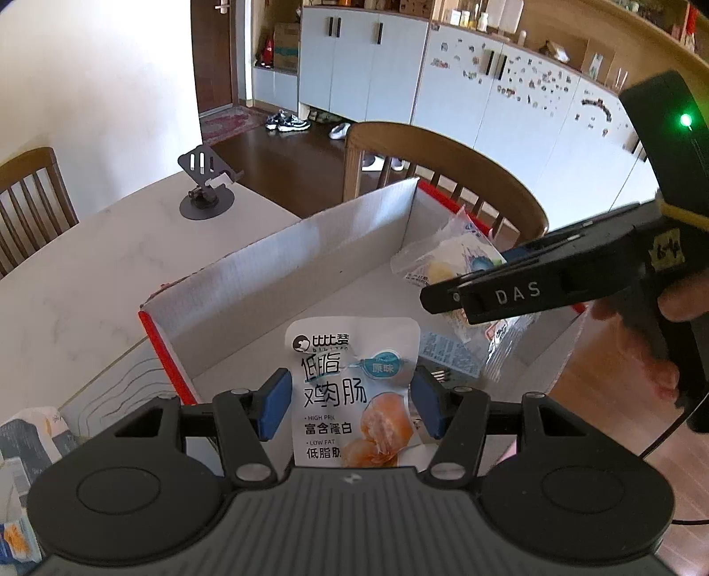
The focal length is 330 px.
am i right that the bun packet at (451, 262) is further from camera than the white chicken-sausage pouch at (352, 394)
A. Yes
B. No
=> A
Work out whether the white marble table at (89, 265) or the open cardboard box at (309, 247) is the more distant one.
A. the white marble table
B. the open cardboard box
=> A
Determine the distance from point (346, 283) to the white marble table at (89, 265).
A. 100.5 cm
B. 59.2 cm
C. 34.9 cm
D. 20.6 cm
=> C
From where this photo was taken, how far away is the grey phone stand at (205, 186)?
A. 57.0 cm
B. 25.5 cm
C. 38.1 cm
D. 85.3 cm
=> C
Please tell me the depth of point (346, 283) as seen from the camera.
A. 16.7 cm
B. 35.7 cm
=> B
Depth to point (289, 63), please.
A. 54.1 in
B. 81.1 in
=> B
